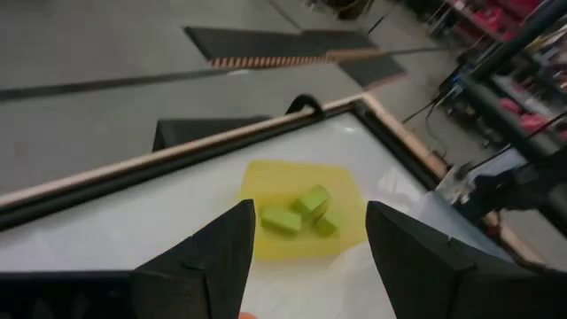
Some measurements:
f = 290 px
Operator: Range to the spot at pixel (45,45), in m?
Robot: It's 1.52 metres away.
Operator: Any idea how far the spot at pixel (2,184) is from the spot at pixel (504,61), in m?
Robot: Around 1.80 metres, point to point.
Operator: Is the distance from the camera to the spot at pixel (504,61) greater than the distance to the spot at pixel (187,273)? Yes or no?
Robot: Yes.
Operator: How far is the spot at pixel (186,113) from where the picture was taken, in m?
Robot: 1.64 metres.
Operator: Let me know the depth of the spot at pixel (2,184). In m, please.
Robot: It's 1.04 metres away.
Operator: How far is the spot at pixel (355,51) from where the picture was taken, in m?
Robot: It's roughly 3.36 metres from the lens.
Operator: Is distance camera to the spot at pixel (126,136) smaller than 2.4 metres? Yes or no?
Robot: Yes.
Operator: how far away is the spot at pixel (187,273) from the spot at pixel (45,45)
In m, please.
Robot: It's about 2.04 metres.
